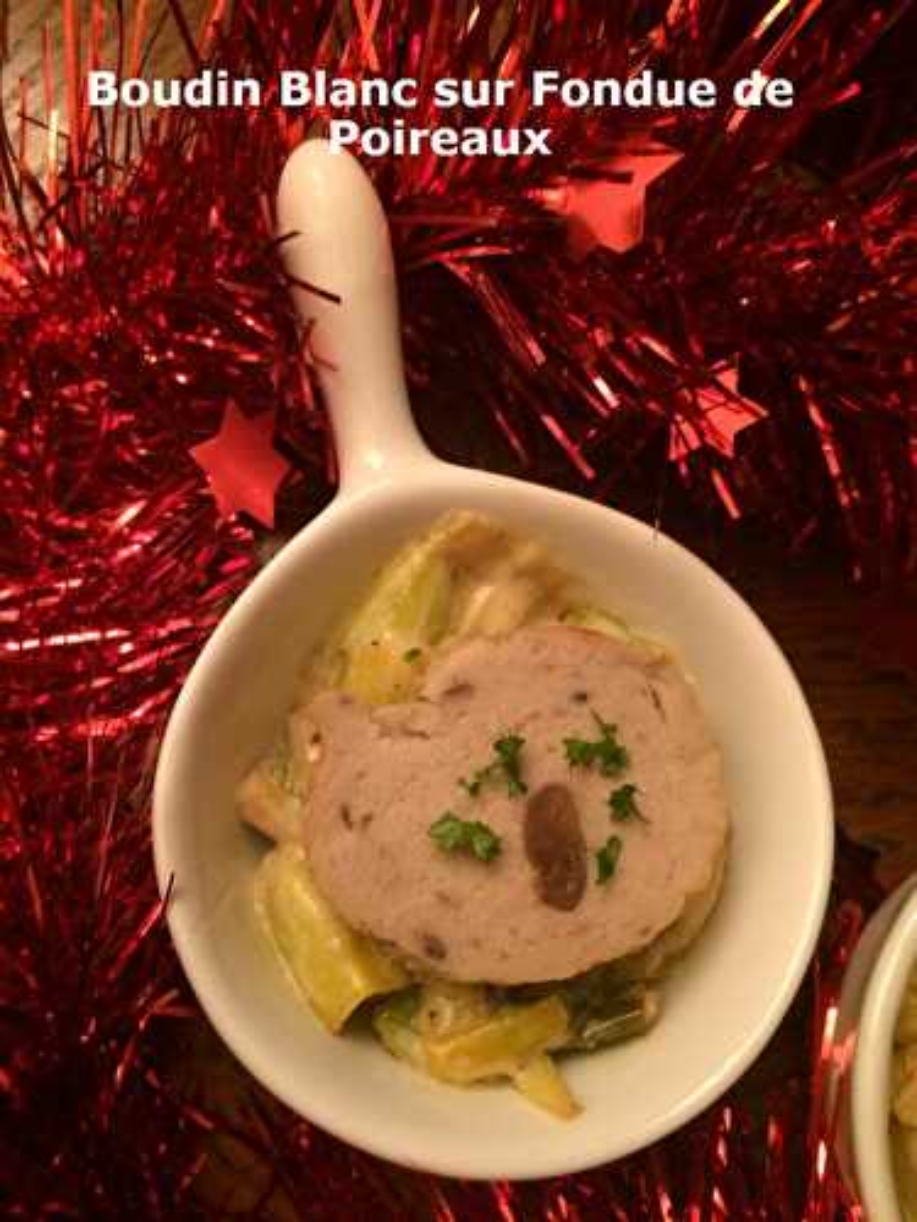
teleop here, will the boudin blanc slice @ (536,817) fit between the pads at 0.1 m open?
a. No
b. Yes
b. Yes
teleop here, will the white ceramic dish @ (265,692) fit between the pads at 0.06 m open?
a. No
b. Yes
a. No
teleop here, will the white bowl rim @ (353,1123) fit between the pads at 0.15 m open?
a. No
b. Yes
b. Yes
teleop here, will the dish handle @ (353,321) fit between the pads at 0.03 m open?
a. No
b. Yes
b. Yes
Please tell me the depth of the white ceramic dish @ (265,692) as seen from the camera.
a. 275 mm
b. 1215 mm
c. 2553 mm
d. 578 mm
a. 275 mm
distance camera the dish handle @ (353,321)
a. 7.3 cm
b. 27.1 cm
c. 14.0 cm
b. 27.1 cm
